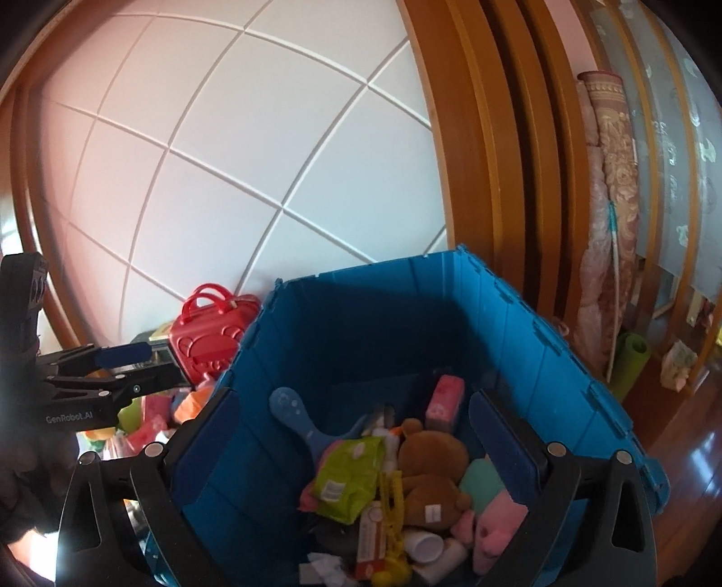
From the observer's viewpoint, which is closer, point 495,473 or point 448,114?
point 495,473

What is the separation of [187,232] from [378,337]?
0.638m

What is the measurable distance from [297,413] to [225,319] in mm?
385

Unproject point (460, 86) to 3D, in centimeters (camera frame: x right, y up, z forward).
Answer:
(25.5, 54.1, 48.3)

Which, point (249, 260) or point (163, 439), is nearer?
point (163, 439)

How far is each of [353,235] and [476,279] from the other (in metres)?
0.410

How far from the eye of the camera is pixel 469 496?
0.297 m

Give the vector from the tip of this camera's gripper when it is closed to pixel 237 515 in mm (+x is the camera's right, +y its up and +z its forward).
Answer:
(-131, -191, 94)

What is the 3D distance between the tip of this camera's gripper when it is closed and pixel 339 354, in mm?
532

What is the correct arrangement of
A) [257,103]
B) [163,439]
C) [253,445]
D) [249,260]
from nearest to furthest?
[253,445]
[163,439]
[257,103]
[249,260]

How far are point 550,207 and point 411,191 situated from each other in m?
0.404

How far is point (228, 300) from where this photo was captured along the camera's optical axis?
701 mm

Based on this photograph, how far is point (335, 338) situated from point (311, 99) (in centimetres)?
62.9

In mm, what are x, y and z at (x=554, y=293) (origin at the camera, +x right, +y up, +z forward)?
(631, 47, 718)

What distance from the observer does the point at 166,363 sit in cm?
15.9

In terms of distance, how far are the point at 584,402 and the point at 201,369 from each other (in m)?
0.853

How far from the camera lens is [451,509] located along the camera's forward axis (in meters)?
0.284

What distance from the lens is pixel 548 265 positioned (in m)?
0.672

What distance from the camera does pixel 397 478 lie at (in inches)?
12.76

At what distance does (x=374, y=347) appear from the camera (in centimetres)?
64.6

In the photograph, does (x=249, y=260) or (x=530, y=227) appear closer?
(x=530, y=227)

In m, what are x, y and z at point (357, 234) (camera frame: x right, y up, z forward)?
(0.006, 0.208, 0.765)

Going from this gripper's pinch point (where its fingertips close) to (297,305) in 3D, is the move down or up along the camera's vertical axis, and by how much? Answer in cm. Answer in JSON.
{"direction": "up", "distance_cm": 4.3}

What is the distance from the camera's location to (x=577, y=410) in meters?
0.193

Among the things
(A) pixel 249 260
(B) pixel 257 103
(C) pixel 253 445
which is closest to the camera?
(C) pixel 253 445

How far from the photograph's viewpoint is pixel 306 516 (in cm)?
35.1

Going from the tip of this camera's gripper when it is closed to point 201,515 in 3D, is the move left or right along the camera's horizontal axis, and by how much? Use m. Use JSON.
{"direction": "left", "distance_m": 0.145}
